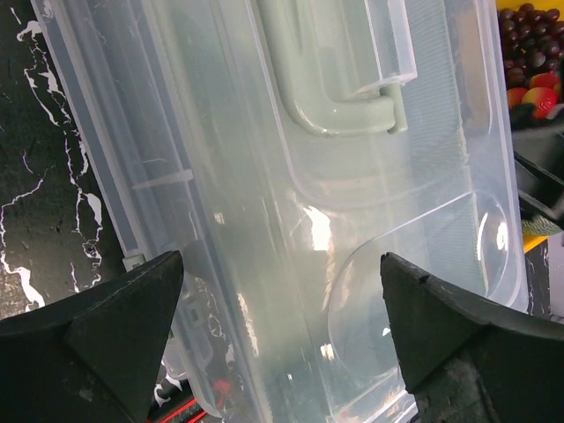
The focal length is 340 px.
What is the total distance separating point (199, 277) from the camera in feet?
0.456

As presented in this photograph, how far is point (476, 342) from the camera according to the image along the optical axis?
2.95 inches

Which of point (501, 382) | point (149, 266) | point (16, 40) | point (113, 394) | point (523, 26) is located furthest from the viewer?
point (523, 26)

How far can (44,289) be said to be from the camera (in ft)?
0.873

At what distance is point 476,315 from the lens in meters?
0.080

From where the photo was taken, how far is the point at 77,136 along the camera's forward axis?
0.894 ft

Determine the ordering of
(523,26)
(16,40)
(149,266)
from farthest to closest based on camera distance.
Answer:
(523,26), (16,40), (149,266)

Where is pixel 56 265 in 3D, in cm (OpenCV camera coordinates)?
(-18.0, 4.0, 27.0)

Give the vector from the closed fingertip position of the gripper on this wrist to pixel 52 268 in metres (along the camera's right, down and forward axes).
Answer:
(-0.180, 0.023, 0.119)

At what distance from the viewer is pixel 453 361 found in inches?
3.33

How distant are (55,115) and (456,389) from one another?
0.309 metres

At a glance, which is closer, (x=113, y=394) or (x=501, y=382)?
(x=501, y=382)

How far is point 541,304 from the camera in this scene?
2.210 feet

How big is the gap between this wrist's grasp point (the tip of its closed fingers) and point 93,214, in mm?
204

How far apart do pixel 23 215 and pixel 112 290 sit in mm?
219

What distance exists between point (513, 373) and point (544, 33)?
62.9 cm

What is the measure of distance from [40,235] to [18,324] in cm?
23.4

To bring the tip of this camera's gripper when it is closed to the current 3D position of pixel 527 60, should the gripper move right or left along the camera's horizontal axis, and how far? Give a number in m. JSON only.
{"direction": "right", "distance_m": 0.366}

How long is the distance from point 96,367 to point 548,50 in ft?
2.140

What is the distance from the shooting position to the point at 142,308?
0.108 meters

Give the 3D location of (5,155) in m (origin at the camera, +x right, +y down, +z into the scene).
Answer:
(-0.205, -0.044, 0.251)

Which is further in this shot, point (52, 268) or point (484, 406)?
point (52, 268)

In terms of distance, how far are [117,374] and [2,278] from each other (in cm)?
22.9

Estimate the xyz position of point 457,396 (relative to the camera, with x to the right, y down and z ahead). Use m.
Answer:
(0.042, 0.044, 0.083)

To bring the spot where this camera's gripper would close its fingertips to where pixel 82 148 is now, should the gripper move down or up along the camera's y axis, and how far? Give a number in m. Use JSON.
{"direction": "up", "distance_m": 0.073}

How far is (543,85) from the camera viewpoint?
1.519 feet
